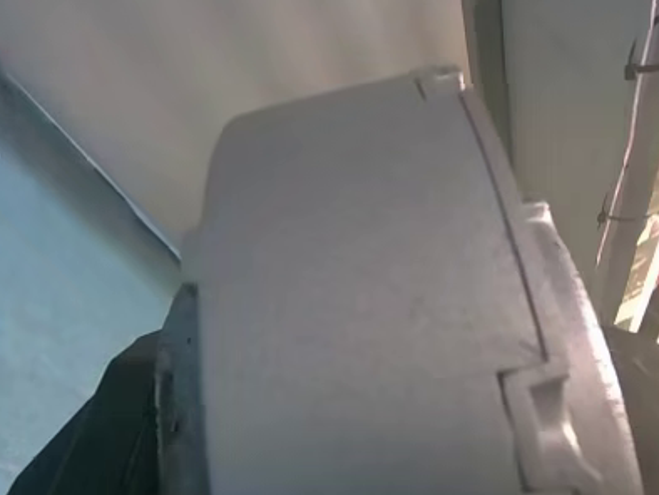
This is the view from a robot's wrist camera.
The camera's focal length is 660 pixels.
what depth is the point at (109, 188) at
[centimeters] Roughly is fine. The depth is 74 centimeters.
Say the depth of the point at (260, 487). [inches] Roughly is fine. 2 inches from the camera.
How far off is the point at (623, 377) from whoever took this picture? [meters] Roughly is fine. About 0.07 meters.
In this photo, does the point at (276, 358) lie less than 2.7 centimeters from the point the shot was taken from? no
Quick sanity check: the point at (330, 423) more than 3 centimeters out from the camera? yes
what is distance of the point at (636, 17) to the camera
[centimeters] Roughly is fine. Close to 33 centimeters.
